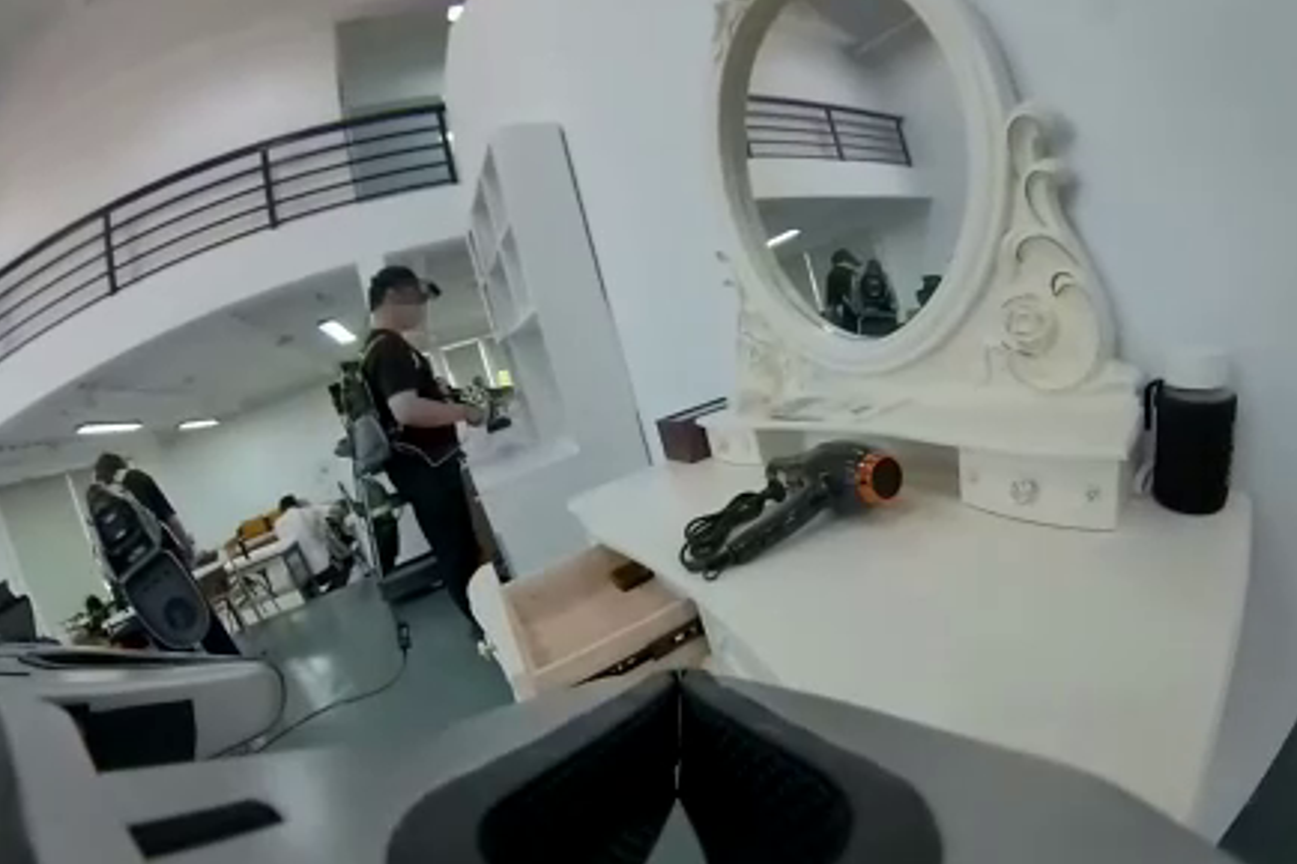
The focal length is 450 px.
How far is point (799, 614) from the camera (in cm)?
38.7
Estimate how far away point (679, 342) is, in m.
1.158
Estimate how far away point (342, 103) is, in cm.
272.0
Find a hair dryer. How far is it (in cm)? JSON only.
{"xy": [823, 482], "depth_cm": 50.9}
